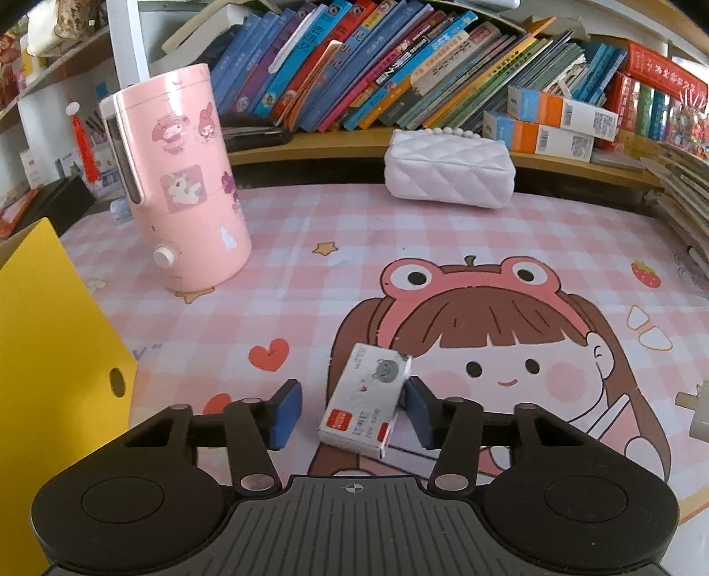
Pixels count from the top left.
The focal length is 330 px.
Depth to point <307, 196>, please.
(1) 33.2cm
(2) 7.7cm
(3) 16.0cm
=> (1)
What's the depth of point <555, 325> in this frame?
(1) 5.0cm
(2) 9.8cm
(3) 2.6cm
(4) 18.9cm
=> (4)
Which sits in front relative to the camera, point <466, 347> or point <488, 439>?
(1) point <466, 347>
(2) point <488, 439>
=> (2)
